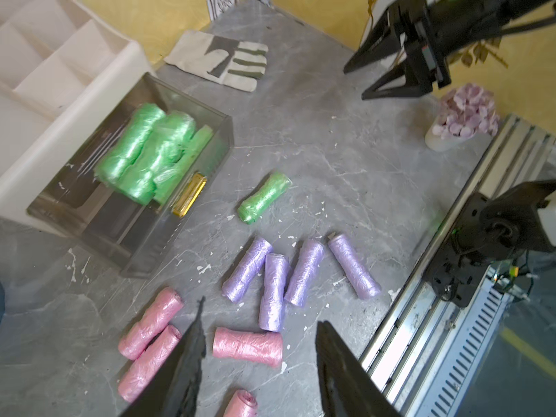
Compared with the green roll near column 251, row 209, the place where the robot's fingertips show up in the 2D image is lower.
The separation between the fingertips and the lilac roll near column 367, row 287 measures 32.4cm.
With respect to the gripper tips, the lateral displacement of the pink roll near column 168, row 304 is 13.8cm to the left.
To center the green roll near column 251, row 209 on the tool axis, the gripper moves 0.9cm to the left and 10.7cm down.
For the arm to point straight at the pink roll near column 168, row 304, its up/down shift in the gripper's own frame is 20.8cm down.
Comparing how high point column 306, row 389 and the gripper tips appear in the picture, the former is lower.
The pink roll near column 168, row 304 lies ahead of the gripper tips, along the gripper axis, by 19.4cm.
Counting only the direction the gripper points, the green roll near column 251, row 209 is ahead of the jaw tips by 29.8cm.
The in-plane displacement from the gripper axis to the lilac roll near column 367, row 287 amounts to 17.1cm to the right and 18.5cm down.
